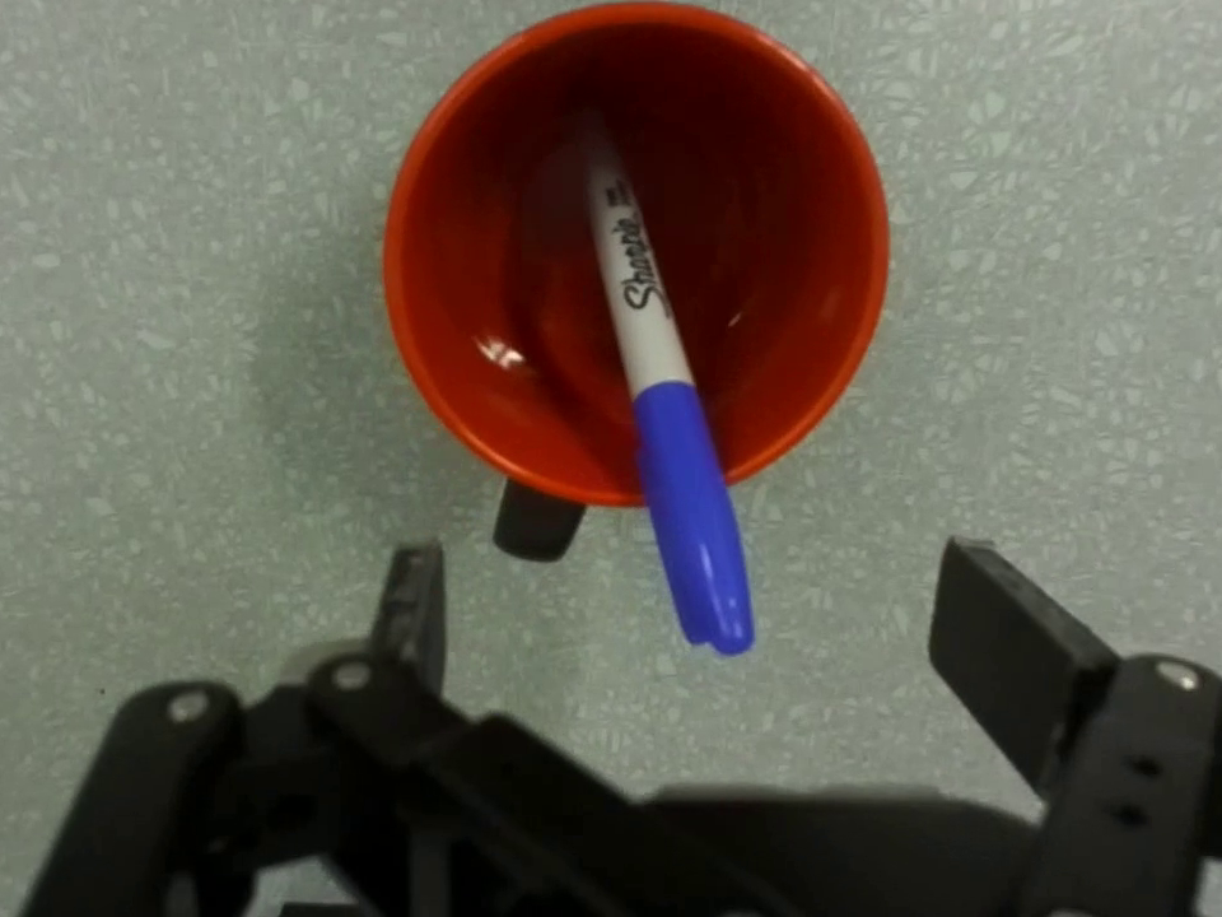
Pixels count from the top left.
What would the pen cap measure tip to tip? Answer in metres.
Approx. 0.051 m

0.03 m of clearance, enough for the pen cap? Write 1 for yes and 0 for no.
1

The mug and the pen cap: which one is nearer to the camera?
The pen cap

